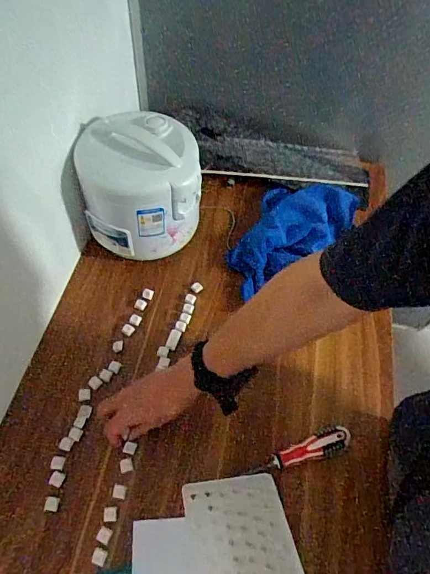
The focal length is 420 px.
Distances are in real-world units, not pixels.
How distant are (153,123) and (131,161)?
97mm

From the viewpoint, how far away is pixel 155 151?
68.0 centimetres

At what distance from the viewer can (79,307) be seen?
77.5 cm

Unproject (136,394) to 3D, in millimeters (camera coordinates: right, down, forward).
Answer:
(-123, 169, 660)

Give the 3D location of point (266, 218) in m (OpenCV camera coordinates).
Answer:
(0.104, -0.141, 0.856)

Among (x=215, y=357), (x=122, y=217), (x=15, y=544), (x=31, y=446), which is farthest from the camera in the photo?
(x=122, y=217)

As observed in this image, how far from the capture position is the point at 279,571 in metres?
0.503

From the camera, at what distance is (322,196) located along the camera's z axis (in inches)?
34.74

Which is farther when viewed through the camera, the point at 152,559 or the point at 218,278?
the point at 218,278

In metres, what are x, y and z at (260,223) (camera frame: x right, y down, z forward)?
(0.092, -0.129, 0.852)

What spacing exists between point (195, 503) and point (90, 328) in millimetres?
349

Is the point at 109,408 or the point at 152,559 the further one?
the point at 109,408

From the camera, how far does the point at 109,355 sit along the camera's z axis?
0.712 m

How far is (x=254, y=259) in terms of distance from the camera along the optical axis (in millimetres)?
814

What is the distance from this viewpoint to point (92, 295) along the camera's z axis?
78.5cm

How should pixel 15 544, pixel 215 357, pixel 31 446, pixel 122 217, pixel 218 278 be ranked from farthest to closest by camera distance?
pixel 218 278 > pixel 122 217 > pixel 31 446 > pixel 15 544 > pixel 215 357

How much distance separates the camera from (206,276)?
31.47 inches

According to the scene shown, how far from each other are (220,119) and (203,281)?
418 millimetres

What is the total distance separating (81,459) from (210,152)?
0.673m

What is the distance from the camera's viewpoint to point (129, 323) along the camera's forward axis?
0.741 metres

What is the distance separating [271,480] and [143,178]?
0.489 m

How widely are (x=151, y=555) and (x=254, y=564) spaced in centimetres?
14.5

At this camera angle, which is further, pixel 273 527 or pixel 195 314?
pixel 195 314
